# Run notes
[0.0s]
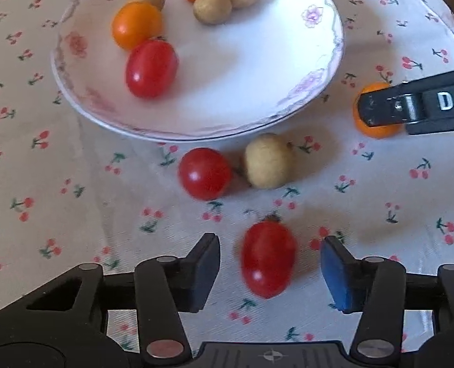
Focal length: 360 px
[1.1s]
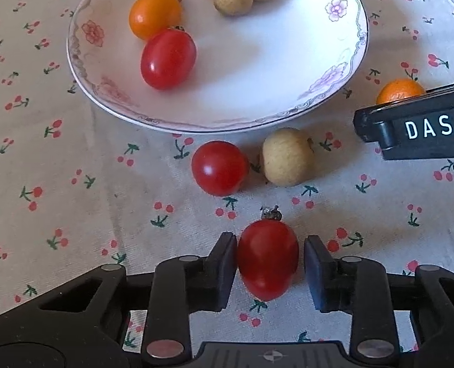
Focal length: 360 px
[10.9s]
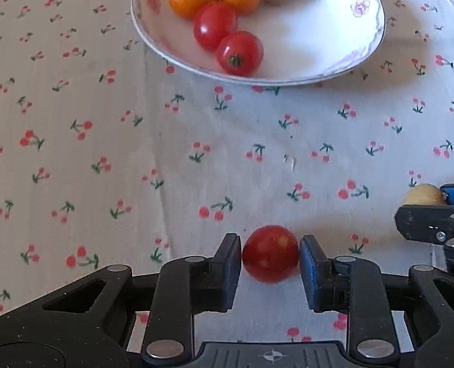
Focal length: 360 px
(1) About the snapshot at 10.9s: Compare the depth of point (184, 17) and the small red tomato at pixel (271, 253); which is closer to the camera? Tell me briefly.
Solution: I'd say the small red tomato at pixel (271, 253).
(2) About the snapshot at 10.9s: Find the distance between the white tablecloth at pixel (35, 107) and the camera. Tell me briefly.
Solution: Roughly 22.3 cm.
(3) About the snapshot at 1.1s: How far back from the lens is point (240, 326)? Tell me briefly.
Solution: 16.3 cm, roughly.
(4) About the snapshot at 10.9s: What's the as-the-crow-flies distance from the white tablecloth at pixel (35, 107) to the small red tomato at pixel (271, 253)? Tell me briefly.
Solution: ~19.1 cm
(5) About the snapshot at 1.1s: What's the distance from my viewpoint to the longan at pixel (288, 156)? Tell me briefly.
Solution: Estimated at 17.1 cm.
